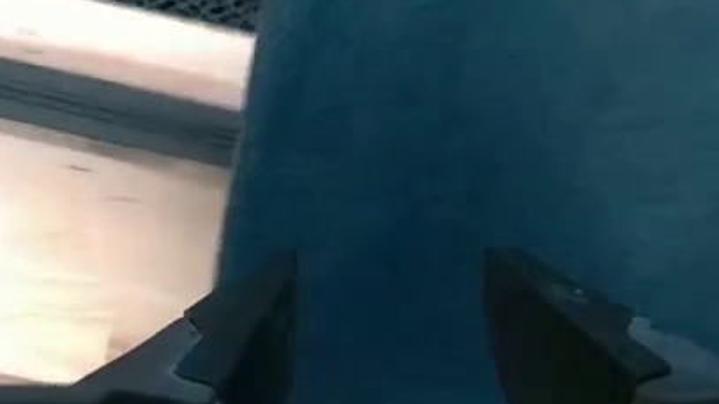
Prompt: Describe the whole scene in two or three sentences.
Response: A dark blue-teal surface with a soft, slightly mottled look fills most of the view. Along the left side there is a brightly lit, pale wood-like surface crossed by a grey strip, with a bit of dark, mesh-like texture at the top. Two dark gripper fingers reach in from the bottom corners, and the picture is somewhat blurry.

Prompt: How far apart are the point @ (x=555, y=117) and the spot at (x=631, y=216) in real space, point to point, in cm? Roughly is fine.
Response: Roughly 3 centimeters.

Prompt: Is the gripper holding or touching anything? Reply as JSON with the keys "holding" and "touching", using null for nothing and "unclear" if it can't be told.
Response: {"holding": null, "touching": "unclear"}

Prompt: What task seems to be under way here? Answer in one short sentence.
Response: The task isn't clear, but the open gripper is positioned over a dark blue surface.

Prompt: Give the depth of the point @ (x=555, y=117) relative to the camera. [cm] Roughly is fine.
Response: Roughly 14 centimeters.

